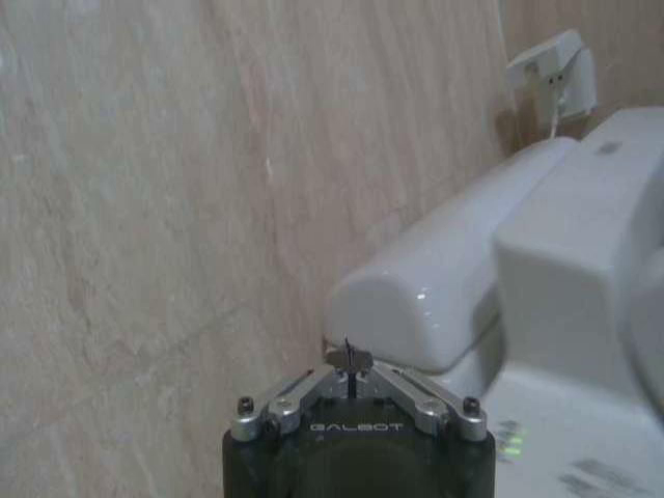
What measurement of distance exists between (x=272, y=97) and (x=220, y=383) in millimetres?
258

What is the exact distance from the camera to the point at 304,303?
42.1cm

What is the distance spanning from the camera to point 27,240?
0.267 metres

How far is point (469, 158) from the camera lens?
676mm

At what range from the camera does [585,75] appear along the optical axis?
665 millimetres

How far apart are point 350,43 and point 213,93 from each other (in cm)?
23.1

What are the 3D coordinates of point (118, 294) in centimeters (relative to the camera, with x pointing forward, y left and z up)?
(30.1, 19.1, -2.6)

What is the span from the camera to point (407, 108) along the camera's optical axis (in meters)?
0.574

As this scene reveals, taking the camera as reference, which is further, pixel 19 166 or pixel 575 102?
pixel 575 102

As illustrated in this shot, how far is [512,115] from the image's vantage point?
30.74 inches

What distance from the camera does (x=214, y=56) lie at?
372 millimetres

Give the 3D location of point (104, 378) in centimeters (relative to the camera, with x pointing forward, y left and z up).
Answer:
(28.9, 19.6, -7.9)

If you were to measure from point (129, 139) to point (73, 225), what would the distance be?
0.075 metres

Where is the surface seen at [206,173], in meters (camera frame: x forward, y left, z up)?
(0.359, 0.134, 0.065)

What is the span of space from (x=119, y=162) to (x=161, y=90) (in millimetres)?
70

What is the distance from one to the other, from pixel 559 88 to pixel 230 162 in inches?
26.65

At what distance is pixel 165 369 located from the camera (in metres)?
0.318

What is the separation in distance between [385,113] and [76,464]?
49.4 centimetres

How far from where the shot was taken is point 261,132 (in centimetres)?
40.3

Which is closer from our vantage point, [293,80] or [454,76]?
[293,80]

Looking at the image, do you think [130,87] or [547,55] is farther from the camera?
[547,55]

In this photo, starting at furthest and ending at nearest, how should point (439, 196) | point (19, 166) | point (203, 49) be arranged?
point (439, 196)
point (203, 49)
point (19, 166)

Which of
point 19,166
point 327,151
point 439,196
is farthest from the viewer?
point 439,196
